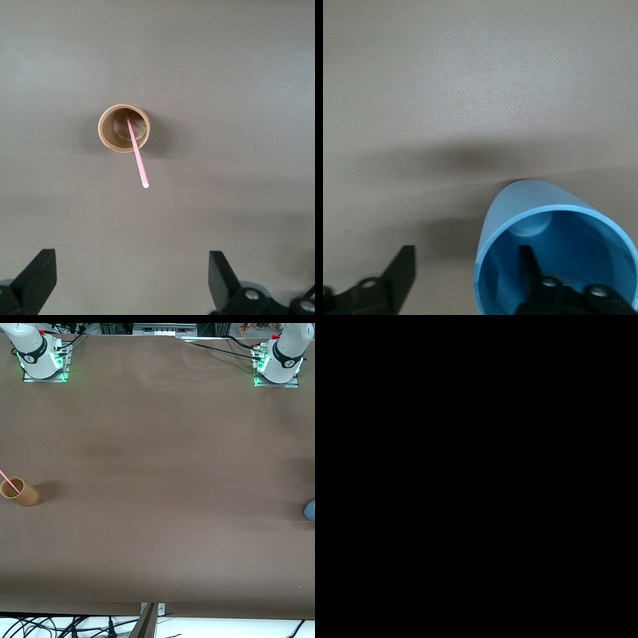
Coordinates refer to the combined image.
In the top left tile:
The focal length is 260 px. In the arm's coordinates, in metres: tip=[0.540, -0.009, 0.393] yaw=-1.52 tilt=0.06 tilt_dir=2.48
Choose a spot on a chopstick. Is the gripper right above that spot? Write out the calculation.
Chopstick: at (137, 154)
Where the gripper would land: (147, 185)
Gap right in the picture: about -0.017 m
Gap up in the picture: about 0.032 m
Picture right, in the arm's axes = (cos(yaw), sin(yaw)) = (cos(-1.52), sin(-1.52)) = (0.051, -0.999)
Picture up, in the arm's axes = (-sin(yaw), cos(yaw)) = (0.999, 0.051)
Move = gap right * picture right + gap up * picture up = -0.017 * (0.051, -0.999) + 0.032 * (0.999, 0.051) = (0.031, 0.019) m
Target = tip + move = (0.540, -0.009) + (0.031, 0.019) = (0.571, 0.010) m
Distance to move = sqrt(0.031^2 + 0.019^2) = 0.036 m
Lined up (within 0.02 m)? 0.036 >= 0.02, so no
